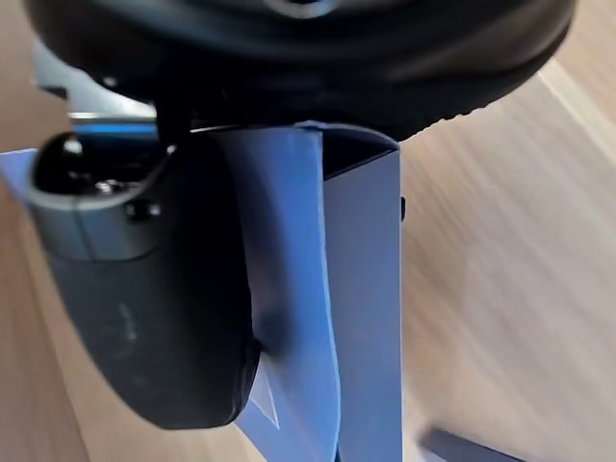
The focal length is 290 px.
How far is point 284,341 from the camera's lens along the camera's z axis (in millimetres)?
81

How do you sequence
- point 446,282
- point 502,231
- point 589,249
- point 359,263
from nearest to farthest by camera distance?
point 359,263, point 589,249, point 502,231, point 446,282

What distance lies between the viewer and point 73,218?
1.79 inches

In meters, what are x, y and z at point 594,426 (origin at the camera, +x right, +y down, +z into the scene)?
(0.157, 0.108, 0.157)

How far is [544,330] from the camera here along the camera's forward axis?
16.0cm

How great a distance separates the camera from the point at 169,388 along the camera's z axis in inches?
2.62

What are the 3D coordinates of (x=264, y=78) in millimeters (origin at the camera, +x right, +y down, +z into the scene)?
(-9, -27, 51)

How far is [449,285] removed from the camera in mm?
215

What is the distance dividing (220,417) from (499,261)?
162 millimetres

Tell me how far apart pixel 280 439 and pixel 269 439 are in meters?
0.011

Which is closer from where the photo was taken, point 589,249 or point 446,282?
point 589,249

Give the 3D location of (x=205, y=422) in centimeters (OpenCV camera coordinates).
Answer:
(-2.8, 4.9, 7.6)

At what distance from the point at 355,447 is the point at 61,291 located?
0.110 m

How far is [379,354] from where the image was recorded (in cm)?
10.1

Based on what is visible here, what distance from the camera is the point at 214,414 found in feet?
0.248

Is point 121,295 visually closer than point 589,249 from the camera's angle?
Yes

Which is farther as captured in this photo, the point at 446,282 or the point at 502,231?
the point at 446,282

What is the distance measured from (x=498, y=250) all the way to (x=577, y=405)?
9.9cm

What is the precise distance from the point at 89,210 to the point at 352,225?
0.054 metres

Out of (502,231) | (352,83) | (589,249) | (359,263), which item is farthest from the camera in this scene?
(502,231)

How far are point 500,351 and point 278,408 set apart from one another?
170mm

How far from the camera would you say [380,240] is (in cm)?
8.3

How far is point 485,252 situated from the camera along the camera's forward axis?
0.566ft
